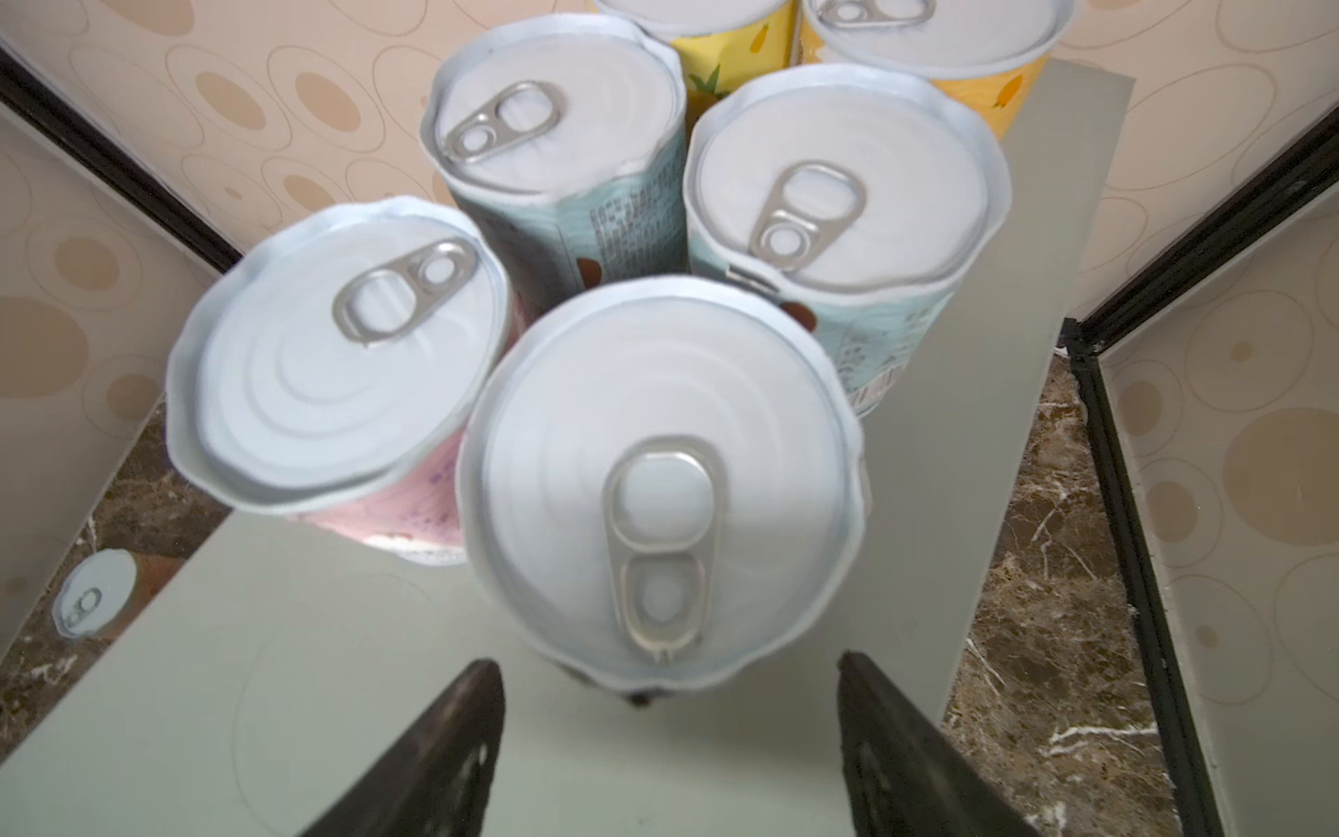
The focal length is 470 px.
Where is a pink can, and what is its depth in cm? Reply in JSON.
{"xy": [340, 354], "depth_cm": 10.2}
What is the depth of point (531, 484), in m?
0.088
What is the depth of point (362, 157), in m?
0.534
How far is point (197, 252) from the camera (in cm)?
67.0
